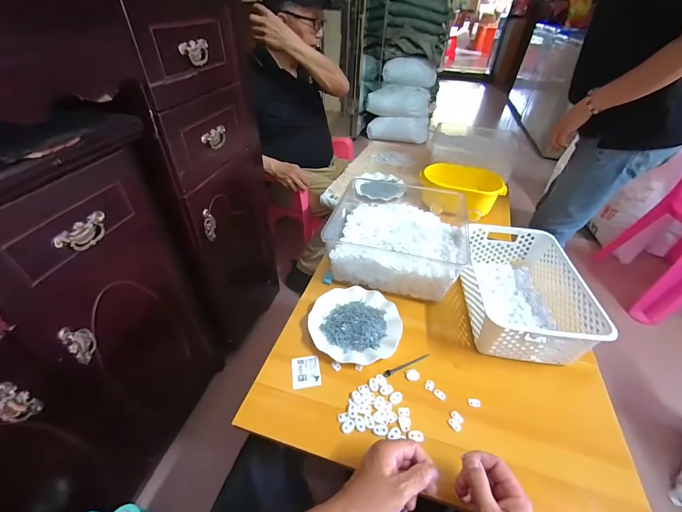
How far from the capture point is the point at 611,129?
770 millimetres

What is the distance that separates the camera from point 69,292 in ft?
1.69

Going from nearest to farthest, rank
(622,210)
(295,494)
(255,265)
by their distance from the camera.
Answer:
(295,494), (255,265), (622,210)

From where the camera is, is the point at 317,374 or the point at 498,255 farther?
the point at 498,255

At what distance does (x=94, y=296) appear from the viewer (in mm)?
565

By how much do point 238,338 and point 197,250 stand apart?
1.385ft

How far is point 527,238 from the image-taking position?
0.72 meters

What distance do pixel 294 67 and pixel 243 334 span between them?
3.349 feet

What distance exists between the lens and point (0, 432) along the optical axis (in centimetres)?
45.3

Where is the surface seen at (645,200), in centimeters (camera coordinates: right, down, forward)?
(146.3, -26.8, 146.6)

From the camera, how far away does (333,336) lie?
0.59 metres

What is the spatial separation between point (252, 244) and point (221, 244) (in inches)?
6.25

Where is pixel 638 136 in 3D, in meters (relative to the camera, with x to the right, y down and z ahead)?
(0.734, -0.294, 0.753)

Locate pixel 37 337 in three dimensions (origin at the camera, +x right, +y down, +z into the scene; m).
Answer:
(-0.482, 0.129, 0.484)

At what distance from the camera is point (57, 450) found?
0.54 meters

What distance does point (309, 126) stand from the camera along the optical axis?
1263mm

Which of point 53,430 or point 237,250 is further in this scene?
point 237,250

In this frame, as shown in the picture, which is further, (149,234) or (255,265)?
(255,265)

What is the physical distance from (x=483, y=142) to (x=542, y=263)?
25.53 inches

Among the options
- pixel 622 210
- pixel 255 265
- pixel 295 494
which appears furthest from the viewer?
pixel 622 210

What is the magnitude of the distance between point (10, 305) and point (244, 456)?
1.367ft

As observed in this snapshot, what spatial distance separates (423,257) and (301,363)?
1.100 ft

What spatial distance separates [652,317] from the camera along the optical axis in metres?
1.25
